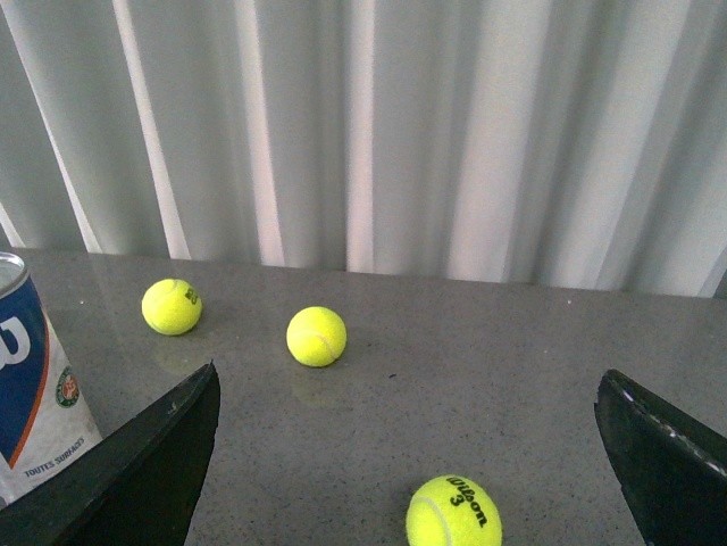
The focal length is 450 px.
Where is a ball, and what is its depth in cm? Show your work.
Position in the image: (453, 515)
Opposite edges: (407, 510), (498, 510)
Size in the image = 498 - 407 = 91 px
True size ≈ 6.4 cm
Depth = focal length * true size / size in the image = 450 * 6.4 / 91 = 31.6 cm
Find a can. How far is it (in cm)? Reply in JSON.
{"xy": [28, 388], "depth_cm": 26.1}
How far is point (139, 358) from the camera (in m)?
0.525
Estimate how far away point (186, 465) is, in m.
0.084
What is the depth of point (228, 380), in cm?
49.8
